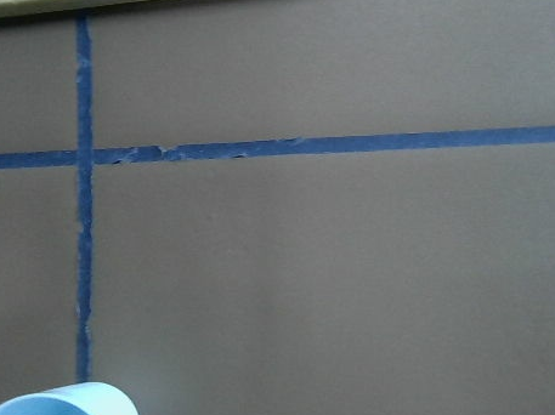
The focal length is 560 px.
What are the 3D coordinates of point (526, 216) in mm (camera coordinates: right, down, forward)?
(148, 6, 346)

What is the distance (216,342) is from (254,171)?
0.107 m

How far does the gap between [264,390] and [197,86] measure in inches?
7.51

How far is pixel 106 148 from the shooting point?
1.139ft

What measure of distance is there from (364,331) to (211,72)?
0.185 m

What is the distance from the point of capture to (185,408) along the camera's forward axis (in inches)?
13.03

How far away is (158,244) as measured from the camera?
34.1 cm

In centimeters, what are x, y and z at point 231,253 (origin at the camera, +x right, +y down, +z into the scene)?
(-2.8, 2.8, 34.1)

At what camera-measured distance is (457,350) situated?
1.105ft

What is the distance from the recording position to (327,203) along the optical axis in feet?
1.133

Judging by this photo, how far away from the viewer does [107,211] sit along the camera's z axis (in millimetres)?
343

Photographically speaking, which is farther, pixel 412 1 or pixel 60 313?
pixel 412 1

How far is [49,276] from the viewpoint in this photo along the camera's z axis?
0.338 meters

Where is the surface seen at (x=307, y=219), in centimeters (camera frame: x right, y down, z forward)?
(1.8, 0.7, 34.4)

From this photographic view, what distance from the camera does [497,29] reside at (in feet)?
1.175

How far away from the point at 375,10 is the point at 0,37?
24.1cm

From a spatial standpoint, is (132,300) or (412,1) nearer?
(132,300)

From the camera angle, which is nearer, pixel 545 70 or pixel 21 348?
pixel 21 348

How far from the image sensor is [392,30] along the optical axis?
0.357 m

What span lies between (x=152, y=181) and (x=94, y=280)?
71 mm

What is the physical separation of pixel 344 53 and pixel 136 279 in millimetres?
190
